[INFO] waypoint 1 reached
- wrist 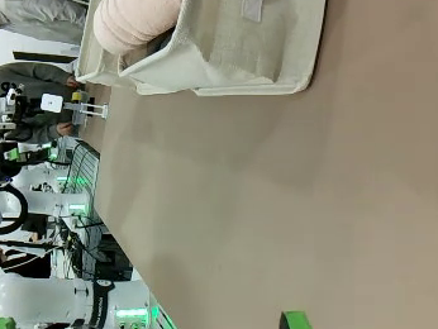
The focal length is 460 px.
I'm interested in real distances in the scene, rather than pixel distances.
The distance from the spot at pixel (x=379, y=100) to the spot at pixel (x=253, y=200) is 7.3 inches.
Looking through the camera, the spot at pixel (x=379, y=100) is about 12.8 inches away.
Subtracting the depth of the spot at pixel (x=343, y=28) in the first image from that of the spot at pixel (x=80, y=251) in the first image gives 75.6 inches.
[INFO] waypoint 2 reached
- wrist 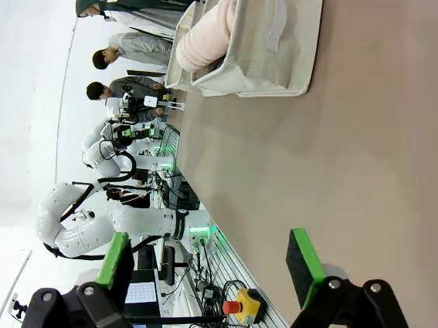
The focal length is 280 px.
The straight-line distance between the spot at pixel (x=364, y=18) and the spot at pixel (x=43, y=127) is 200.5 inches.
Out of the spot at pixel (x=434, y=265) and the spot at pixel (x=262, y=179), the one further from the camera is the spot at pixel (x=262, y=179).
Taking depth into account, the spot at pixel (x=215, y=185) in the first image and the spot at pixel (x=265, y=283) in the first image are 6.4 inches apart.
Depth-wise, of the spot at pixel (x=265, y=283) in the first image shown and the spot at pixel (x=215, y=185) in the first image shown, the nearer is the spot at pixel (x=265, y=283) in the first image shown.
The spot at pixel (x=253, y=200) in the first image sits 18.4 inches from the camera.
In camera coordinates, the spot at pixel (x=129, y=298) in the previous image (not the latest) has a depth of 43.3 inches.
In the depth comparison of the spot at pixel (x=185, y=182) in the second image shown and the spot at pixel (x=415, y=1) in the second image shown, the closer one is the spot at pixel (x=415, y=1) in the second image shown.
